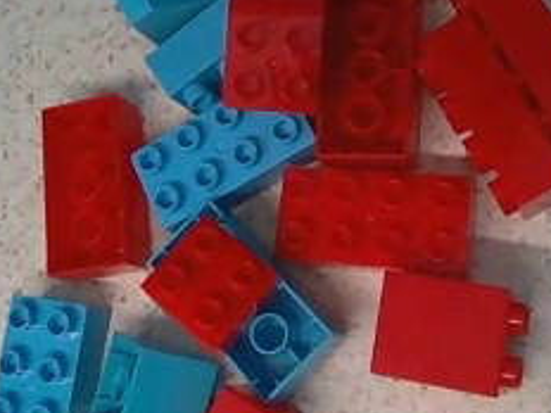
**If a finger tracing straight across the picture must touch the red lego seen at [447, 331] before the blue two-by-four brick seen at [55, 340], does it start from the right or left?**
Right.

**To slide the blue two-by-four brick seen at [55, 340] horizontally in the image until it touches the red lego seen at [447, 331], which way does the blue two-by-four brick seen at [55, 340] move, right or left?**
Right.

